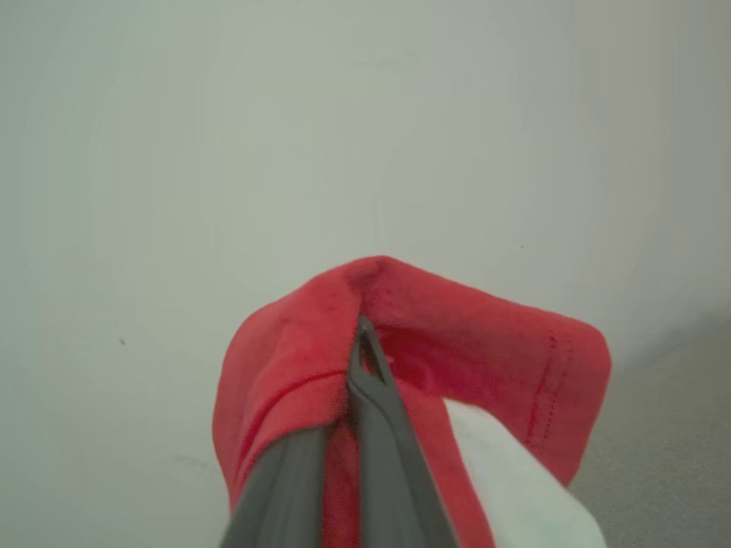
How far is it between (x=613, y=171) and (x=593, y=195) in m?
0.054

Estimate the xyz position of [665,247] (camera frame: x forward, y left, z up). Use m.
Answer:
(0.642, -0.511, 0.045)

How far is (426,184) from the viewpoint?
490mm

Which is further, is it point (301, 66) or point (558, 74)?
point (558, 74)

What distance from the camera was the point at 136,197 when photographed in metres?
0.385

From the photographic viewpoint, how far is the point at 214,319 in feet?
1.357

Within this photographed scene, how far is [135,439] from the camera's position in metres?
0.387

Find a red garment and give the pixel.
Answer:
(473, 327)

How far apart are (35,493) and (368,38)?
2.077ft

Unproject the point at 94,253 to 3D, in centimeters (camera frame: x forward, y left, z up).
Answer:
(37.3, 28.1, 2.1)

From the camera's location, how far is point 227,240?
416 mm

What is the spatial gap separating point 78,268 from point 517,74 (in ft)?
1.924

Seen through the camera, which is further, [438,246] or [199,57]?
[438,246]

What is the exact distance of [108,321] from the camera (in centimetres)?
37.8

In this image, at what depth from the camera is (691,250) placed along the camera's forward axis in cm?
66.9

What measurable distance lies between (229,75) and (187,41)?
51 mm

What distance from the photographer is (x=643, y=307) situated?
63.0 centimetres

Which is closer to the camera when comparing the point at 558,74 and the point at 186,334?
the point at 186,334
